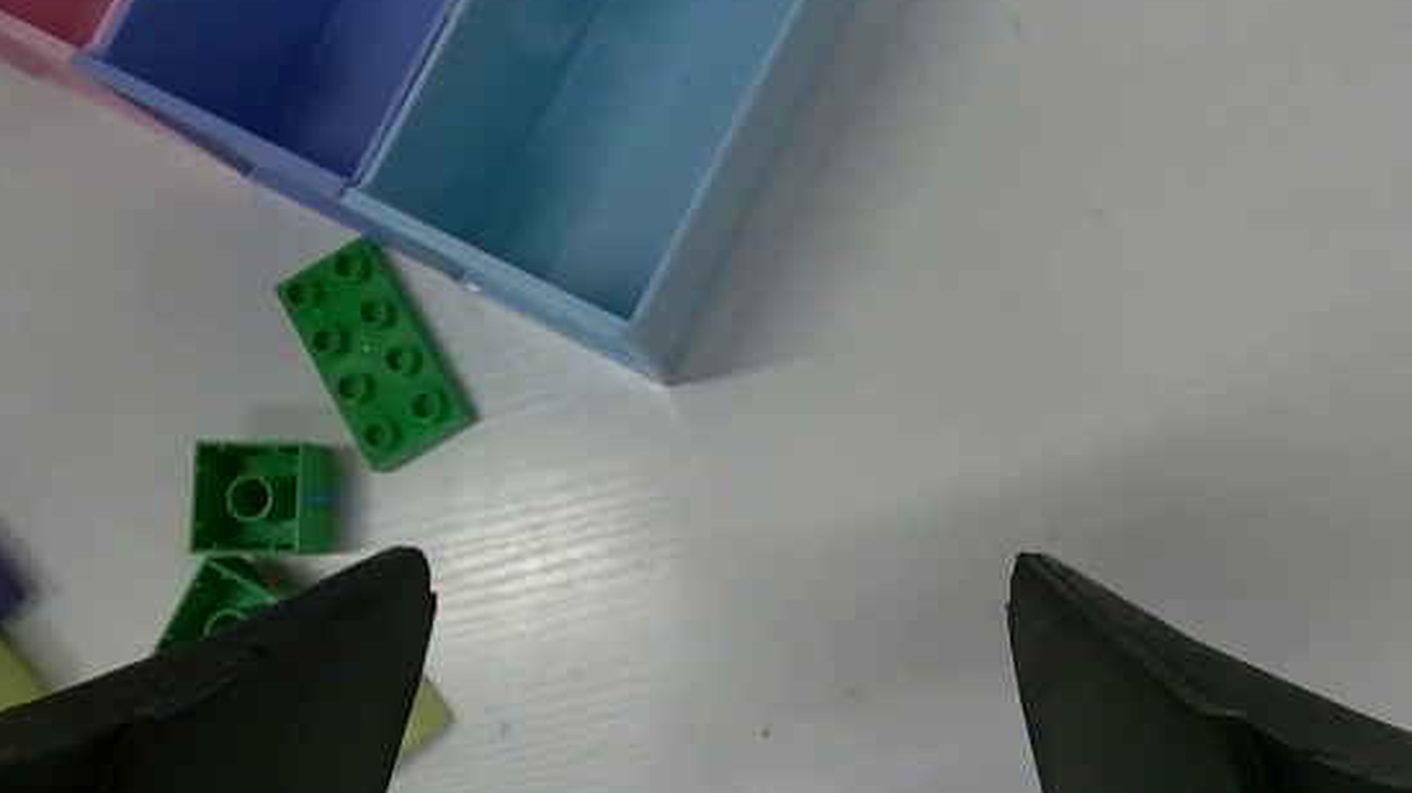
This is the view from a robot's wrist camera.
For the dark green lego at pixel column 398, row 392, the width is 3 cm.
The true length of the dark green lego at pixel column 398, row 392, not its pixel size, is 6 cm.
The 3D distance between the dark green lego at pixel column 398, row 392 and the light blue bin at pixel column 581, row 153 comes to 9 cm.
